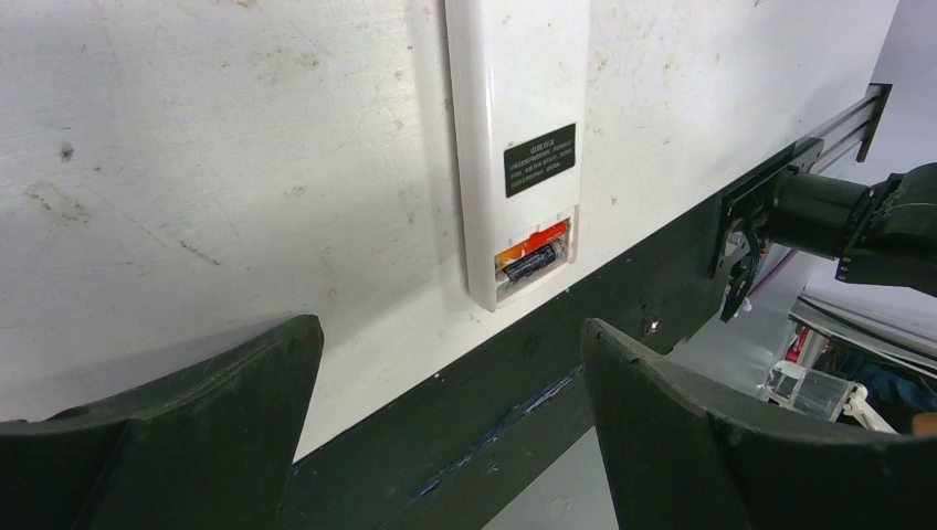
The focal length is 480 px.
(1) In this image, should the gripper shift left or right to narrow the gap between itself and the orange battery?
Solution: Right.
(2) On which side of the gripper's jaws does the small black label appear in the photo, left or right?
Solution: Right.
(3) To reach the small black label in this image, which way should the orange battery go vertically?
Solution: Up.
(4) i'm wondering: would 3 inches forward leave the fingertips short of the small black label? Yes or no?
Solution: No.
